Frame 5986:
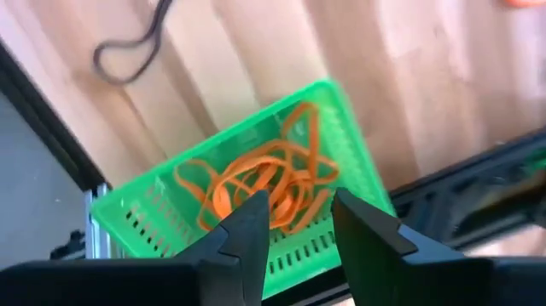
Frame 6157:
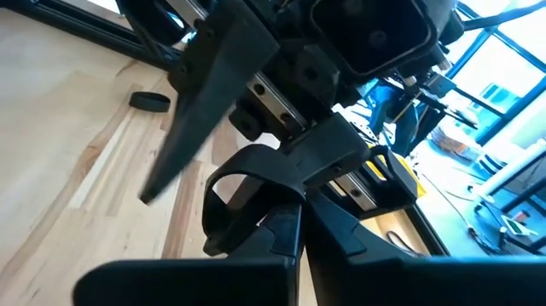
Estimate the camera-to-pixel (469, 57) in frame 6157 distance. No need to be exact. 368 cm.
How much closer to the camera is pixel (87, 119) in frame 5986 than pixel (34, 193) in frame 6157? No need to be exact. 4 cm.
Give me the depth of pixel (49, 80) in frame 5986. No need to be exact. 18 cm.
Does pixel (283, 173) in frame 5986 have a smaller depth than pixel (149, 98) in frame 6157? Yes.
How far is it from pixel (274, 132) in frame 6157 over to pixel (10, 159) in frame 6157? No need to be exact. 25 cm.
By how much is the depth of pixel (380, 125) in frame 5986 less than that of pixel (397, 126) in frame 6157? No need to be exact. 262 cm.
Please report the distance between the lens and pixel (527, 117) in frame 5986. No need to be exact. 22 cm.
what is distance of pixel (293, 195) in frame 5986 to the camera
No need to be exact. 21 cm.
